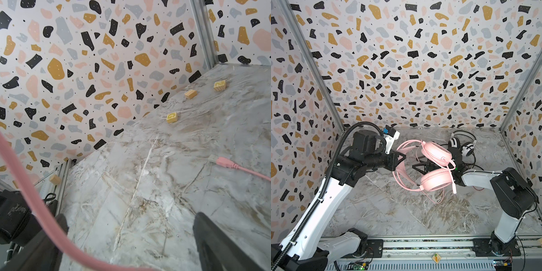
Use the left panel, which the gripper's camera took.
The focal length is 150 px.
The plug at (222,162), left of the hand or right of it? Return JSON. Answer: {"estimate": "right"}
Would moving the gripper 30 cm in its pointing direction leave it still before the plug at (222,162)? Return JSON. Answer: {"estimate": false}
